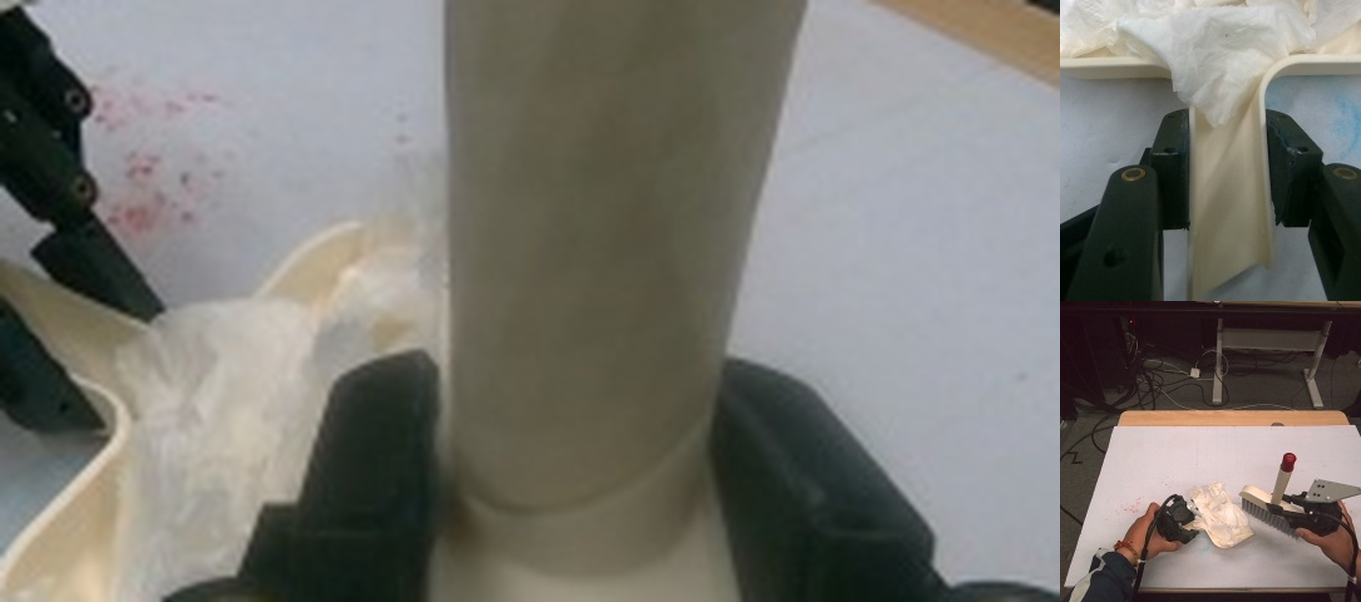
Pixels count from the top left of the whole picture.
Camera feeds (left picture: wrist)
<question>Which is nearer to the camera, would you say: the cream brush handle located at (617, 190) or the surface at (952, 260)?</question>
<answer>cream brush handle located at (617, 190)</answer>
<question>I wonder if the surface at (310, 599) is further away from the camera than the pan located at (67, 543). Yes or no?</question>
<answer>No.</answer>
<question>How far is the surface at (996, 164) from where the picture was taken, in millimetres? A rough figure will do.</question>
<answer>396</answer>
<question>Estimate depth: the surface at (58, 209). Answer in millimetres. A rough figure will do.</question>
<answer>272</answer>
